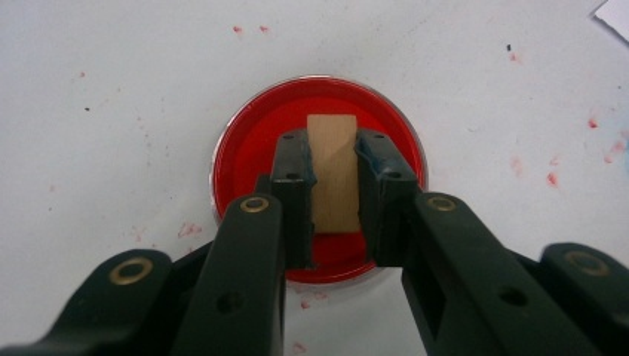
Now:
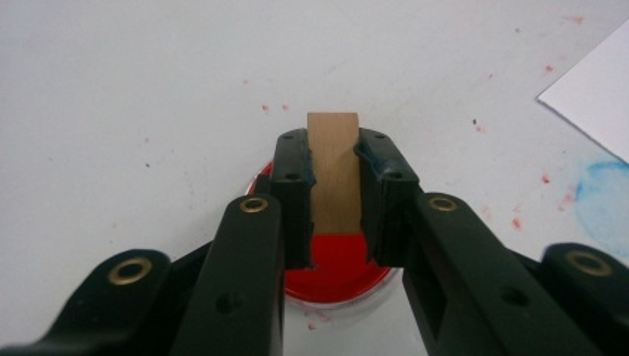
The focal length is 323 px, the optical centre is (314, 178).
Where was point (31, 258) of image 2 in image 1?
out of view
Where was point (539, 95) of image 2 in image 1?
[596, 10]
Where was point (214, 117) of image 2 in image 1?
[170, 43]
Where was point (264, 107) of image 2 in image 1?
[237, 29]
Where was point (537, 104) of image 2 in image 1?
[592, 22]
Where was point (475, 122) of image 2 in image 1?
[509, 48]
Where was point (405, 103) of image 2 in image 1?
[421, 22]
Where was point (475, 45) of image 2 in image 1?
out of view
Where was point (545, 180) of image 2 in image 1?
[591, 124]
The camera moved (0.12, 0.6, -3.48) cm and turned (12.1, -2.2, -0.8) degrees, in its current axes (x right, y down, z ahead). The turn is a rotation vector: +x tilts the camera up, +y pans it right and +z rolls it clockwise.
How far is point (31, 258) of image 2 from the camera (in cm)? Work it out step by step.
Match in image 1: out of view, so can't triangulate
Depth by eye ≈ 16.6 cm
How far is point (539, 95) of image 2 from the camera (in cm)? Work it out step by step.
Match in image 1: (596, 10)
Lens distortion: small
Corrected for the turn = (596, 10) rotated by (-12.1, 2.2, 0.8) degrees = (596, 89)
Parallax in x = 596 − 539 = 57 px
Pixels from centre = 596 − 314 = 282 px
Depth = (focal length × move right − pixels from centre × move ahead) / parallax = (323 × 0.12 − 282 × (-3.48)) / 57 = (38.76 − (-981.36)) / 57 = 1020.12 / 57 = 17.9 cm
